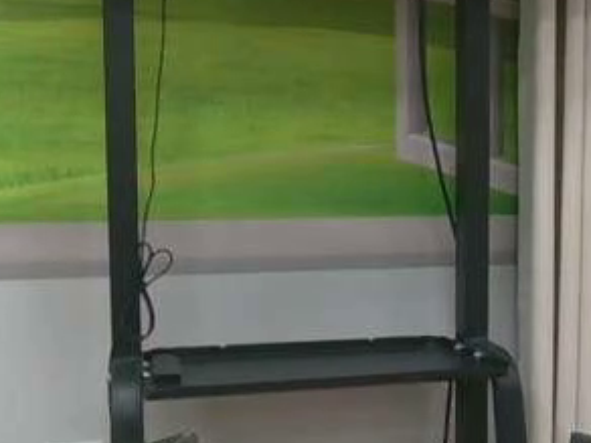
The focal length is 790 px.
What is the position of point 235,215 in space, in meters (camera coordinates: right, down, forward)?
(-0.092, -0.008, 1.254)

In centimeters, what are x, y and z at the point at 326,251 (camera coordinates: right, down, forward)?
(5.1, 5.0, 127.7)

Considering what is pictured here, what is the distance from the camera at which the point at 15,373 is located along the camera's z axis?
1.210 meters

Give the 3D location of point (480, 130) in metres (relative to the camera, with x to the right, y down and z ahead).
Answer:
(0.277, -0.136, 1.181)

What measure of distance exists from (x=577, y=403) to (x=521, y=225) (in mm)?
295

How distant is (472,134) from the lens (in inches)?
46.55

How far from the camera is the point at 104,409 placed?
4.039ft

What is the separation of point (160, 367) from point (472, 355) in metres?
0.438

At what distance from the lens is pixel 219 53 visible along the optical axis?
1.243 meters

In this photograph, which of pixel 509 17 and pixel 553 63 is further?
pixel 509 17

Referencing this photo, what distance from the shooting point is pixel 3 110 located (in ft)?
3.933

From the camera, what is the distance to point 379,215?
4.230ft

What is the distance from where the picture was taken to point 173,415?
1.233 meters

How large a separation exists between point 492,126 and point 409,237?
230mm

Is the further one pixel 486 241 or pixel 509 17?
pixel 509 17

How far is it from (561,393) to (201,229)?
0.613 m

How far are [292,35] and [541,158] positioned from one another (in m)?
0.429

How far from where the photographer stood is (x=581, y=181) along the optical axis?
3.895ft

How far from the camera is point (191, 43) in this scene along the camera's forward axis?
1.236m

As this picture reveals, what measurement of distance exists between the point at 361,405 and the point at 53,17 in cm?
76.5
